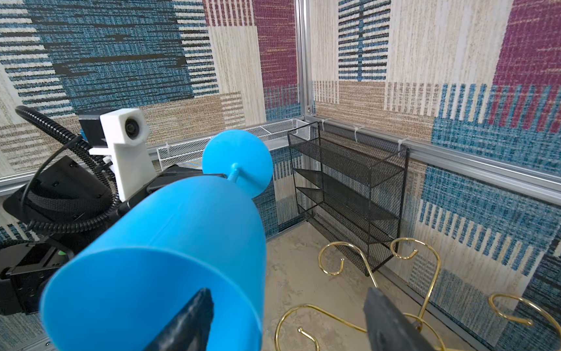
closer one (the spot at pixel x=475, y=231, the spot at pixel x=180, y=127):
spot at pixel x=475, y=231
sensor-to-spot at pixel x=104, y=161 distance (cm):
24.5
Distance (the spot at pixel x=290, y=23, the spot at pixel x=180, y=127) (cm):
44.8
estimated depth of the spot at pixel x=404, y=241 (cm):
60.6
